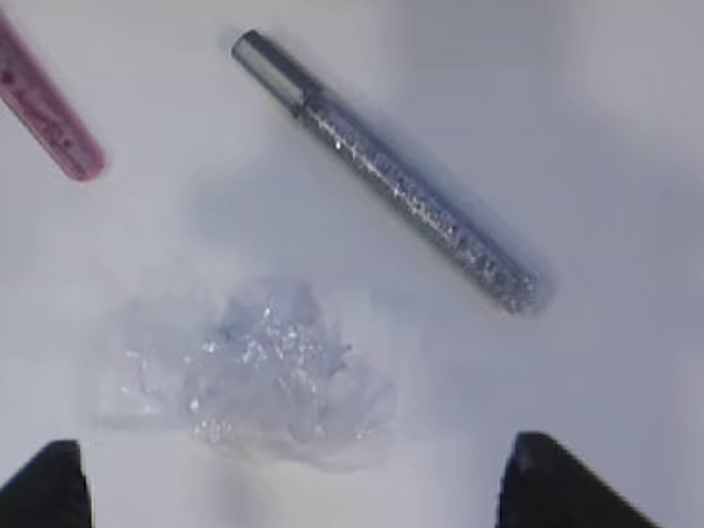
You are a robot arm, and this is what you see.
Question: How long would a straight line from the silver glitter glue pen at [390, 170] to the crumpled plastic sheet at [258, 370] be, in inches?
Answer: About 3.1 in

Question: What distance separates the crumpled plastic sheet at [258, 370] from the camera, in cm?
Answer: About 30.9 cm

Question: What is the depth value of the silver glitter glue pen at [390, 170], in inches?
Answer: About 11.8 in

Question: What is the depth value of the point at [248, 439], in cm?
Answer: About 30.7 cm

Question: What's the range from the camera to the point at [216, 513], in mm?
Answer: About 305 mm

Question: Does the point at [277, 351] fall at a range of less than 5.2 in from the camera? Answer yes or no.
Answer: No

